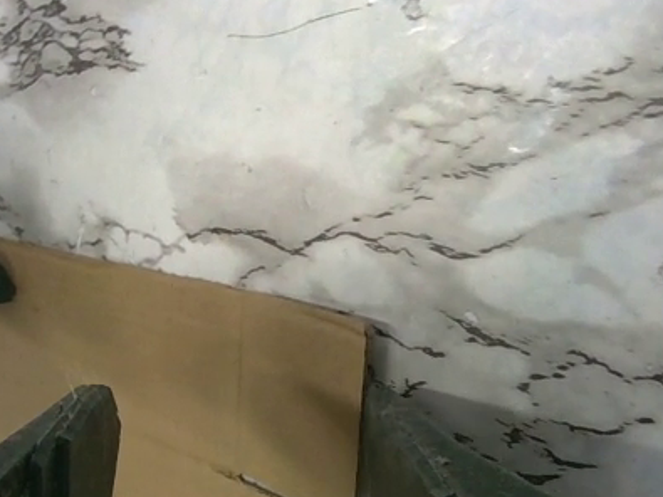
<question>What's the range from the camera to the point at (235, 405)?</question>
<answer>17.7 cm</answer>
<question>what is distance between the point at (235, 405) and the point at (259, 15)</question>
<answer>9.1 cm</answer>
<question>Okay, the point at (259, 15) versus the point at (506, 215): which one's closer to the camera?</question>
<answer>the point at (506, 215)</answer>
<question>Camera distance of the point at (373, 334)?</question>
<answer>15.2 cm</answer>
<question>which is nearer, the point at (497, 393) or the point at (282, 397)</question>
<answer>the point at (497, 393)</answer>
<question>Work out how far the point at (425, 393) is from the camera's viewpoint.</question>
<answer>14.6 cm</answer>
